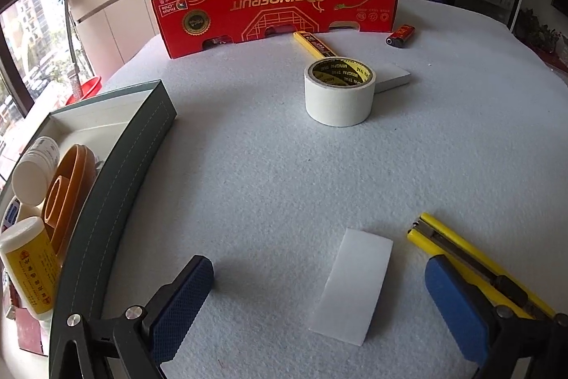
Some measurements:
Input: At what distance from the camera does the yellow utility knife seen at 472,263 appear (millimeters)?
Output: 103 mm
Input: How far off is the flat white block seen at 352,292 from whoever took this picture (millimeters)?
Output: 102 mm
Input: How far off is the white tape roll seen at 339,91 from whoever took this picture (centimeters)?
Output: 14.2 cm
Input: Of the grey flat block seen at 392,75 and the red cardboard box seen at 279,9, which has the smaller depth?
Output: the grey flat block
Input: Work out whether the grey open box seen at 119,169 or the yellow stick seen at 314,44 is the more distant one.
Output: the yellow stick
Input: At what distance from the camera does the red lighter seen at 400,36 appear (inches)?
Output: 9.6 in
